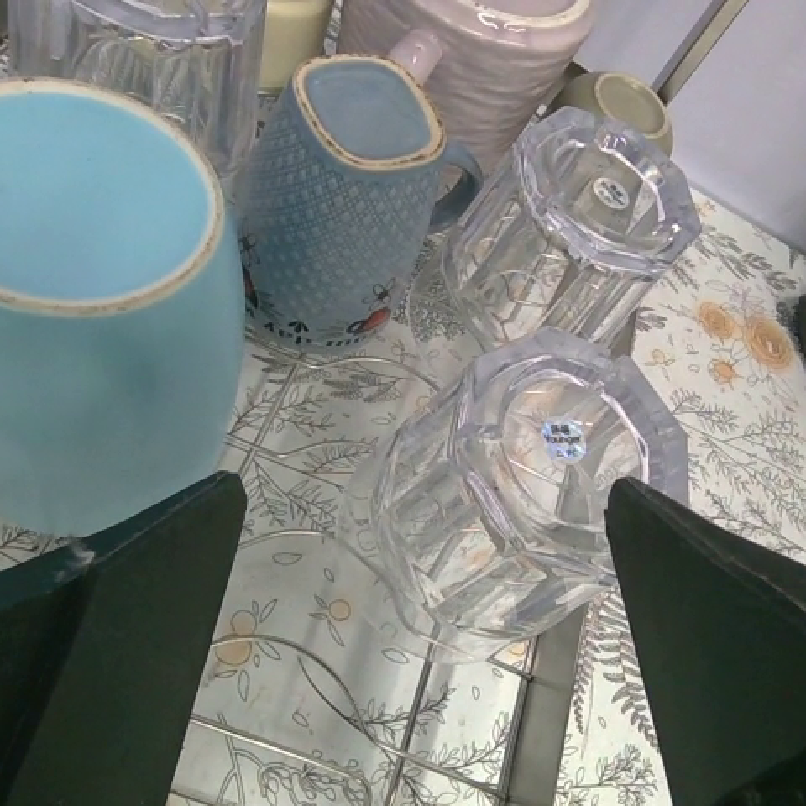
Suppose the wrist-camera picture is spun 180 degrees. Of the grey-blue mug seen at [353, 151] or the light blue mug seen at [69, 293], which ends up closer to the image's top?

the light blue mug

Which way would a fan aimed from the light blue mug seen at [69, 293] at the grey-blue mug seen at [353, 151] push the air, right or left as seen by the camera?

right

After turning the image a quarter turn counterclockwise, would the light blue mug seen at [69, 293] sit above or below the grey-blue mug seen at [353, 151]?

below

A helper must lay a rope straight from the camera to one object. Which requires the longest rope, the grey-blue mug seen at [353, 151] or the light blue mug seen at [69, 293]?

the grey-blue mug

